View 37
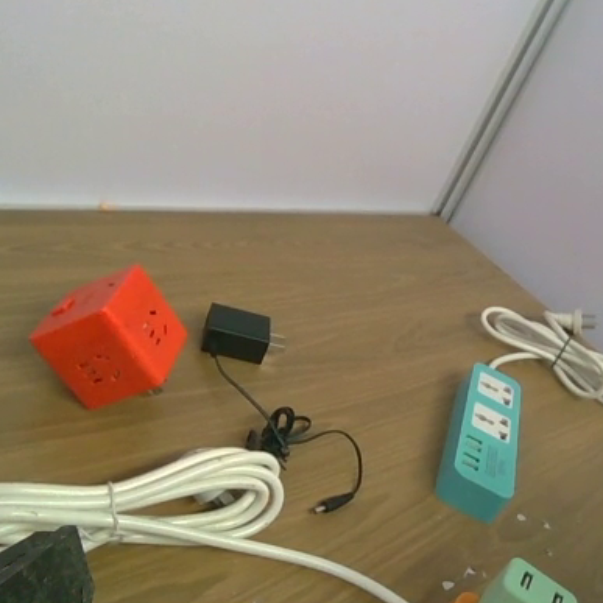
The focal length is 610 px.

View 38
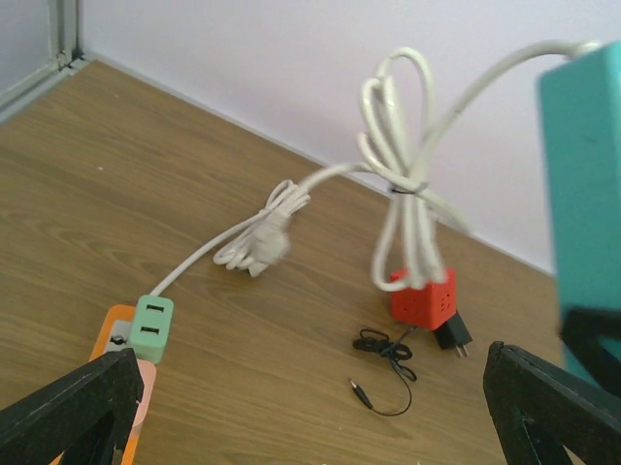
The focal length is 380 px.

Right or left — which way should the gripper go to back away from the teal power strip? left
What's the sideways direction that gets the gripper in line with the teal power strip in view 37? right
